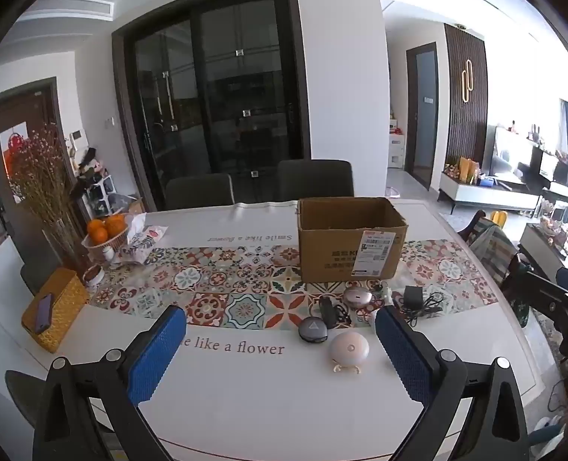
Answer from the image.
Depth of the point at column 325, row 298 from the viewer? Use inches. Digits only. 18
How far apart are the point at column 264, row 290 and the point at column 308, row 264 in real space, point to point? Use inches. Digits only. 5
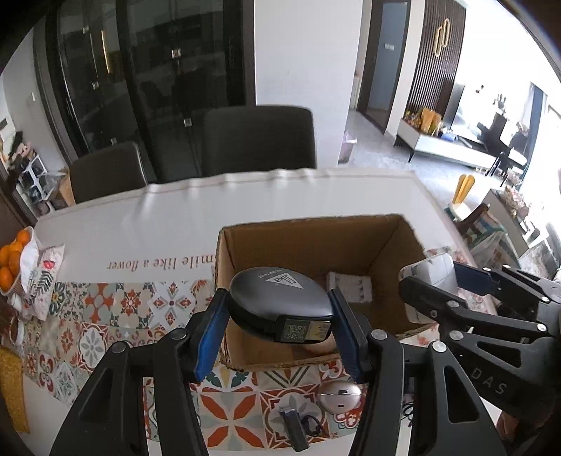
Depth of the point at column 142, row 123 from the viewer? Use inches. Digits only. 44
How far apart are the point at column 150, row 128 and the point at column 426, row 340 in real space, point to point? Use inches. Digits only. 69
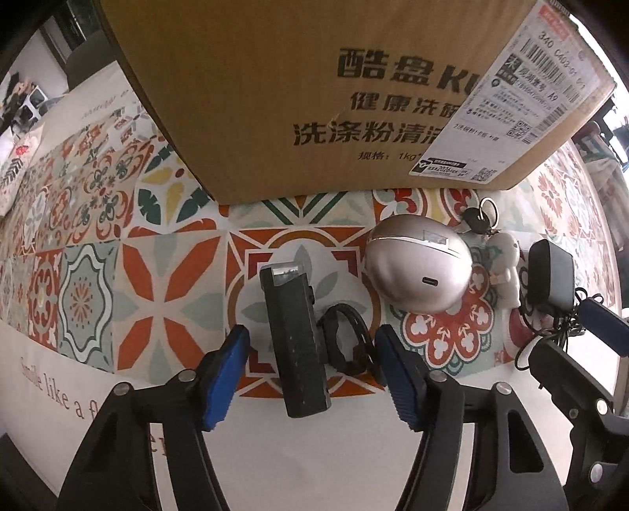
Depth of the point at column 280, row 183 from the viewer? Use inches. Digits only. 5
How far apart are the point at column 221, row 332 and the point at column 194, row 377 in real space, point to point? Use inches. Digits only. 2
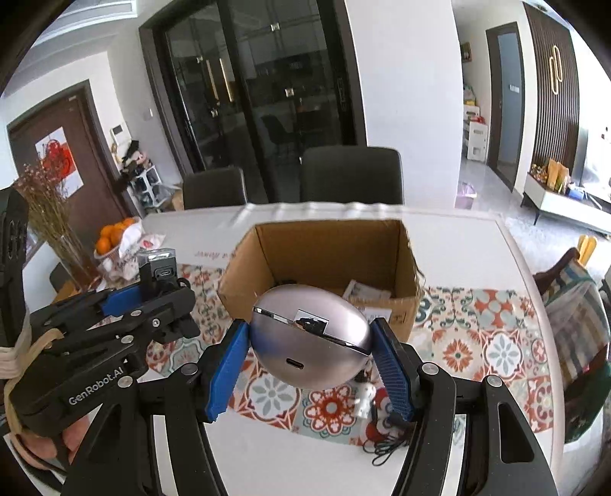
Depth of the point at column 233, row 435 from the viewer? Use inches. Digits only. 10
How far apart are the point at column 278, row 219 and the point at column 233, row 435 in real space, point to point? Use inches. Digits only. 22
